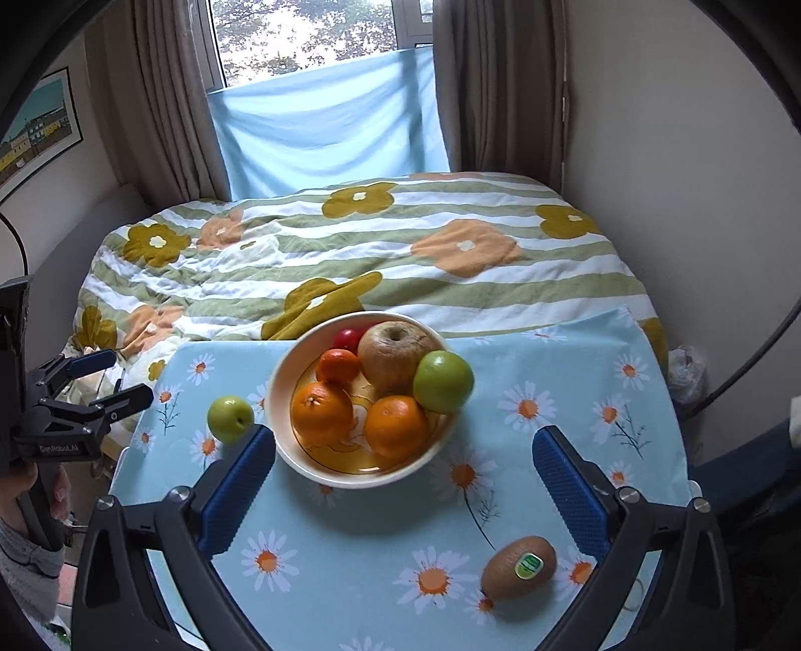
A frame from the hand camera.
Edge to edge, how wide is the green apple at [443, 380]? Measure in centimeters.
4.8 cm
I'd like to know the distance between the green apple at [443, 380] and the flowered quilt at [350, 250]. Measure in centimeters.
68.1 cm
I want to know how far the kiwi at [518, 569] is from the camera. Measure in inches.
6.8 in
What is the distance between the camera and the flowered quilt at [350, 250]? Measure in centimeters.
83.2 cm
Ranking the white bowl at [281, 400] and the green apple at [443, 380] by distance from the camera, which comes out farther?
the white bowl
